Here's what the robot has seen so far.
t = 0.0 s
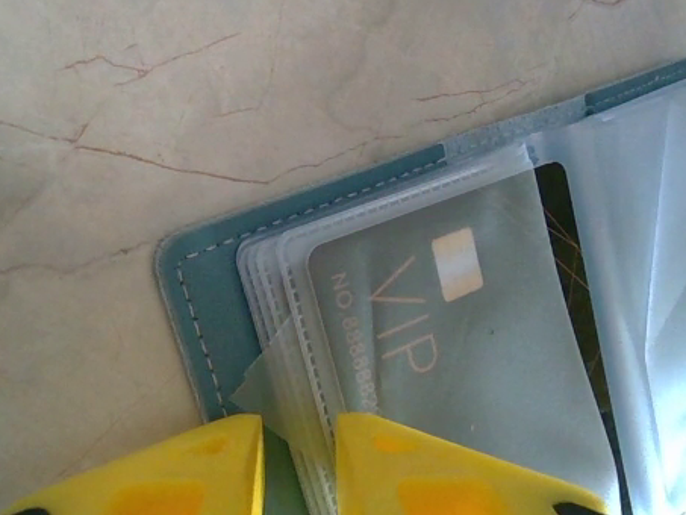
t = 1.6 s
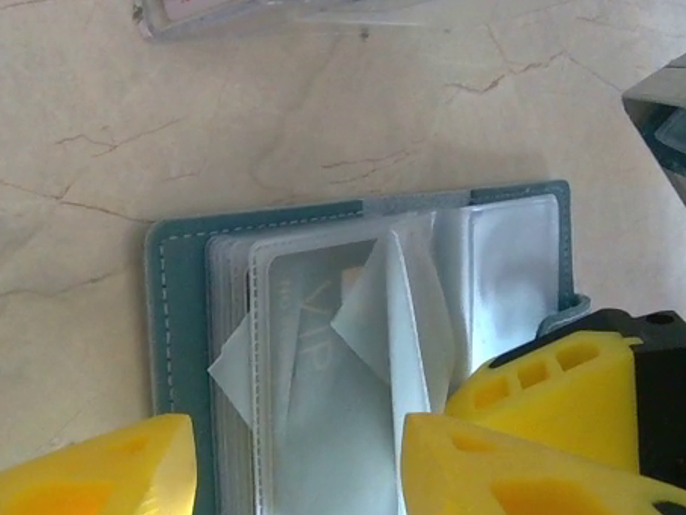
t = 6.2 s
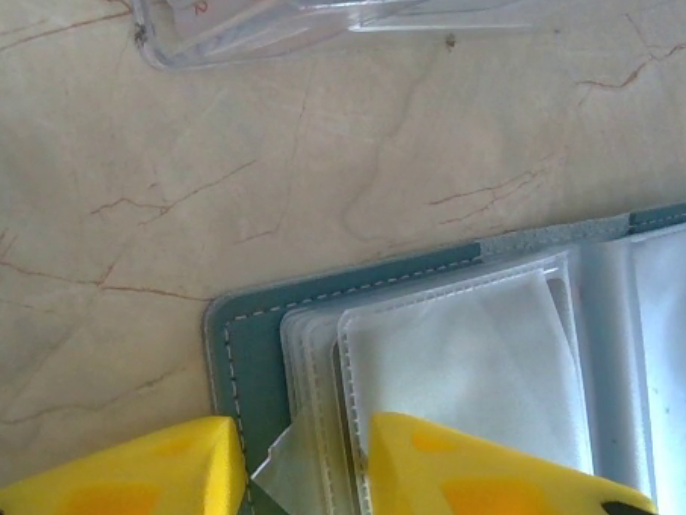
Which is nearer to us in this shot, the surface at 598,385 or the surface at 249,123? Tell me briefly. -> I'd say the surface at 249,123.
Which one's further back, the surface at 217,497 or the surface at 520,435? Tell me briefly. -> the surface at 520,435
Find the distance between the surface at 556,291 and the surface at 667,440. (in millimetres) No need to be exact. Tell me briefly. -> Roughly 51mm.
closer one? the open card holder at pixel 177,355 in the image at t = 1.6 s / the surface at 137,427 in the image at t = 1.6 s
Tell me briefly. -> That's the surface at 137,427 in the image at t = 1.6 s.
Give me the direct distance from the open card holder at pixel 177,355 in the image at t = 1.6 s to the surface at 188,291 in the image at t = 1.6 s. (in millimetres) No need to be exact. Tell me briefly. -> I'd say 13mm.
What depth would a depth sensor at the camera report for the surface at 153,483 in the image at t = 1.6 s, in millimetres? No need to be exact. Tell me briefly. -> The surface at 153,483 in the image at t = 1.6 s sits about 70mm away.
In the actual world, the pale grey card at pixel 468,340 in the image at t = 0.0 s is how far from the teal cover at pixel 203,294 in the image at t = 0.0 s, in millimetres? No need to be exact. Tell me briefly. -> About 46mm apart.
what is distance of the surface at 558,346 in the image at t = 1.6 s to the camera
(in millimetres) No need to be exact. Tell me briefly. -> Its depth is about 164mm.
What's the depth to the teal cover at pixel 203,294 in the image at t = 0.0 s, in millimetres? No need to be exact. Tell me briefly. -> 91mm or so.
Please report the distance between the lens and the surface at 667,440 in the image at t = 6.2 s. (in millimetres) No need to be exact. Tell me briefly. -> 147mm or so.
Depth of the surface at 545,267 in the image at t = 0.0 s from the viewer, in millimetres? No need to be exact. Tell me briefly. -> The depth is 112mm.
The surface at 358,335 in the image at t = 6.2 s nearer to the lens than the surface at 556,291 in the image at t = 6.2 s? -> Yep.
